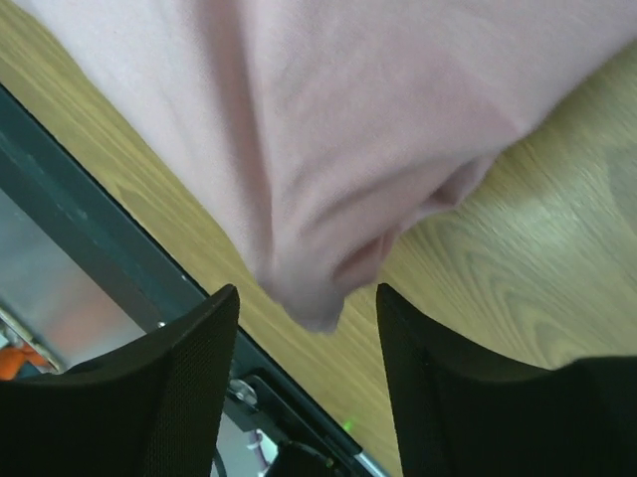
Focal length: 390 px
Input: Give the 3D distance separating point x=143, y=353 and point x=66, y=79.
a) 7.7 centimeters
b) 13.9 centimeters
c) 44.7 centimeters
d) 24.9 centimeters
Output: d)
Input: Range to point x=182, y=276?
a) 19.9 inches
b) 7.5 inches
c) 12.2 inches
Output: c)
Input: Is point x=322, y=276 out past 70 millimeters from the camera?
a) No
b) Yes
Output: b)
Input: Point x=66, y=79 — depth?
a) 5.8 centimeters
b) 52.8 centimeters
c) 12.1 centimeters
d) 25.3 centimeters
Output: d)
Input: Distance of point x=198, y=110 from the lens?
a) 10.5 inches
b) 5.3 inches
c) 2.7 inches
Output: b)
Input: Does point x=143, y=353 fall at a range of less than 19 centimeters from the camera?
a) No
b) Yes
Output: b)
